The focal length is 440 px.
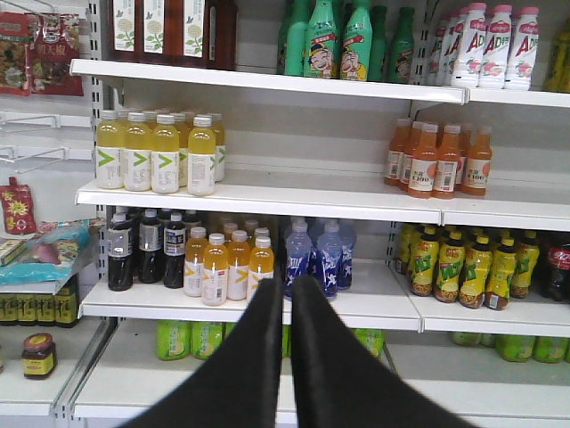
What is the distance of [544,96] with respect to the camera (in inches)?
39.63

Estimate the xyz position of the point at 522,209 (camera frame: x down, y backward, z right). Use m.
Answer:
(0.025, -1.170, 0.635)

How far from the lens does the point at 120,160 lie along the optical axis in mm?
1048

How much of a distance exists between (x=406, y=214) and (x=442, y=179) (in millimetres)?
189

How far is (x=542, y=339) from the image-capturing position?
138.0 centimetres

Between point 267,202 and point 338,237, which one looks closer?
point 267,202

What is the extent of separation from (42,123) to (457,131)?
1.17 meters

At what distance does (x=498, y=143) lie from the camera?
1336 millimetres

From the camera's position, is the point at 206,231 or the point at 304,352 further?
the point at 206,231

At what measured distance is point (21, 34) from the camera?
3.986ft

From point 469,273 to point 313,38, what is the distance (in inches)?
29.45

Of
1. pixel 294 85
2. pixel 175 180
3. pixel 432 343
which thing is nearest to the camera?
pixel 294 85

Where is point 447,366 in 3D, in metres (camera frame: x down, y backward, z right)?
(0.521, -1.386, 0.518)

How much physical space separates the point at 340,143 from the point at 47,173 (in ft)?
2.92

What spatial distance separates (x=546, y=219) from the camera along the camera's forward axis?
111.2 centimetres

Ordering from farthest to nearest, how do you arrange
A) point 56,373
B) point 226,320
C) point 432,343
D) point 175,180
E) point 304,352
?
1. point 432,343
2. point 56,373
3. point 226,320
4. point 175,180
5. point 304,352

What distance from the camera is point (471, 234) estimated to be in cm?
124.2

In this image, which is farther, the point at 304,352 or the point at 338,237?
the point at 338,237

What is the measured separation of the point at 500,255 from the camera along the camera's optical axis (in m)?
1.20

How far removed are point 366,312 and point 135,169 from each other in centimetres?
69.3

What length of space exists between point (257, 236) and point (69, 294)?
62.6 cm

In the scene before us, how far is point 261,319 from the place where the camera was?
92 millimetres

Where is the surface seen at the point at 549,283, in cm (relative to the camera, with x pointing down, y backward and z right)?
(24.2, -128.4, 77.6)
